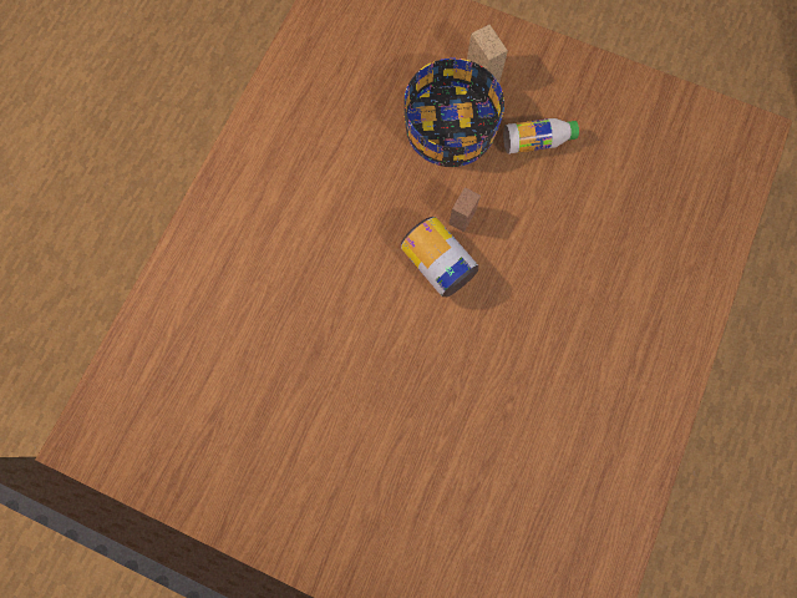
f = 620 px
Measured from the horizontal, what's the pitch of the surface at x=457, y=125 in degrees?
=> 0
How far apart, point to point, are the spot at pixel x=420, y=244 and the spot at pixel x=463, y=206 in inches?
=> 3.6
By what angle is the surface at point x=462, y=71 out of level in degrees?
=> 88
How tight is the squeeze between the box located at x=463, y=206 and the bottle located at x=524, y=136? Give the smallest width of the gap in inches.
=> 4.4
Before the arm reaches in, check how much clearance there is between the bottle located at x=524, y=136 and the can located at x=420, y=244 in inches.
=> 6.8
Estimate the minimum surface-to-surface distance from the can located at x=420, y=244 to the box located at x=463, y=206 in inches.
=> 0.8
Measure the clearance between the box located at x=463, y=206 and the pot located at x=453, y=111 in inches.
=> 2.5
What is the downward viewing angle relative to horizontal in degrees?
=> 76
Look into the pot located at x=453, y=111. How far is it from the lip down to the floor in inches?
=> 2.8
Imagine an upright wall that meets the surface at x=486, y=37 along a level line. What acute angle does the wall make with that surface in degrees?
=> 90
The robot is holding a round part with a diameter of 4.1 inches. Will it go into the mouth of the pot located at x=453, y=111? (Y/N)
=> Y
